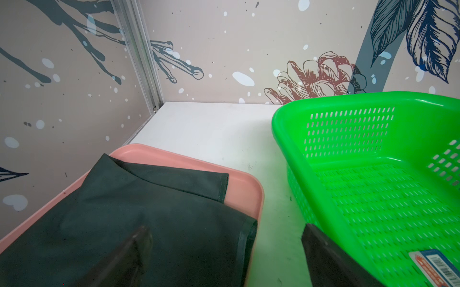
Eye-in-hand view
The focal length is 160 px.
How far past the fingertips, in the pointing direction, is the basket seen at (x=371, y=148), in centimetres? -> roughly 16.3 cm
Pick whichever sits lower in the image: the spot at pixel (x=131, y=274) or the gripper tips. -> the spot at pixel (x=131, y=274)
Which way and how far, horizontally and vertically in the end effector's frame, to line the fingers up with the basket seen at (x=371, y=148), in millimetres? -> 232 mm to the right; 41 mm down
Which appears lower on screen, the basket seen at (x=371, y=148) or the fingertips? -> the fingertips
